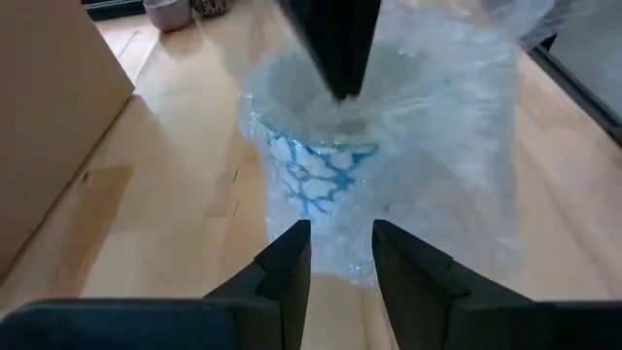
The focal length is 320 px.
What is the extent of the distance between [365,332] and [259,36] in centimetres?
36.1

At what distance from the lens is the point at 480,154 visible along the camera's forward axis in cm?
23.4

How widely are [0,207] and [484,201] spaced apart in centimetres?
32.9

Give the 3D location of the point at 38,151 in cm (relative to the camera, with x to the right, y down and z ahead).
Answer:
(-21.0, -2.1, 23.7)

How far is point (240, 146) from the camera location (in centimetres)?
27.5

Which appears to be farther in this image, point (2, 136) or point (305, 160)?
point (2, 136)

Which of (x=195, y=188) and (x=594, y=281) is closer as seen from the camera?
(x=594, y=281)

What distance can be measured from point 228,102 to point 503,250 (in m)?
0.268

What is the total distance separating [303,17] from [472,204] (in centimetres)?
17.0

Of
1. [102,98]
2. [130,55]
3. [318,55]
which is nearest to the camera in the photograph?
[318,55]

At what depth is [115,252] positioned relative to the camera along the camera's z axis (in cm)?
21.9

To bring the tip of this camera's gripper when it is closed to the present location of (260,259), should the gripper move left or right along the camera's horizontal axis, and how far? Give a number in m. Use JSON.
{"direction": "left", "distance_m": 0.023}

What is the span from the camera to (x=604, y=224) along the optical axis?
0.638 feet

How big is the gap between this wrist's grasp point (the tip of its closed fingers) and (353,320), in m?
0.090

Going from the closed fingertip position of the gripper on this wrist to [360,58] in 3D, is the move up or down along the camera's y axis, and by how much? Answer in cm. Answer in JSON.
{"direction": "up", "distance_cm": 6.3}

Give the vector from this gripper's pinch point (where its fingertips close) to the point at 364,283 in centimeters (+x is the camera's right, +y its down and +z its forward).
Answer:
(2.0, 4.3, 7.7)

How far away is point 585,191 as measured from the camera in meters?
0.210

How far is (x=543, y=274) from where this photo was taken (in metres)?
0.180

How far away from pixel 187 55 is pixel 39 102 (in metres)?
0.185

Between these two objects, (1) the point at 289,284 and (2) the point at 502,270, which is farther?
(2) the point at 502,270

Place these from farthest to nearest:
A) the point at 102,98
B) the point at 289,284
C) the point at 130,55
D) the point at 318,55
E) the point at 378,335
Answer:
the point at 130,55 → the point at 102,98 → the point at 378,335 → the point at 318,55 → the point at 289,284

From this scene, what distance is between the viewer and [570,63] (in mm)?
297

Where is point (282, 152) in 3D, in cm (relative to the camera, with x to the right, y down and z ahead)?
(-1.4, -1.1, 13.6)

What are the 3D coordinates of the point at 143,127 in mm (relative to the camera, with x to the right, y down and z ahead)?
(-166, -49, 306)

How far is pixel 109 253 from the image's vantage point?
21.9cm

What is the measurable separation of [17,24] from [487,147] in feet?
1.154

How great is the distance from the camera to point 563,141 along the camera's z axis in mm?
239
